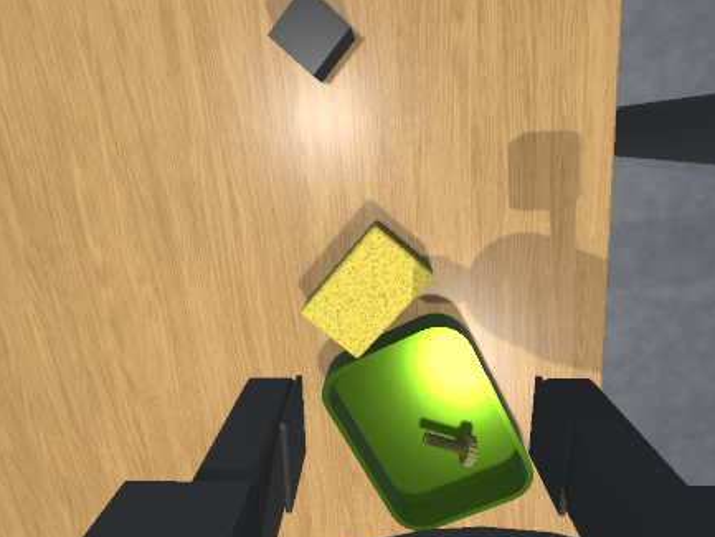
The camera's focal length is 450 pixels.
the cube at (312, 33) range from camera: 317 mm
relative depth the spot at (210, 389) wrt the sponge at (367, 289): 76 mm
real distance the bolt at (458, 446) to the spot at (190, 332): 279 mm
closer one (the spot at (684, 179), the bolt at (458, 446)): the bolt at (458, 446)
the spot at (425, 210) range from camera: 388 mm
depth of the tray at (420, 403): 438 mm
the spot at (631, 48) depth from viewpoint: 1163 mm
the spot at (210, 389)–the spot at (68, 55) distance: 322 mm
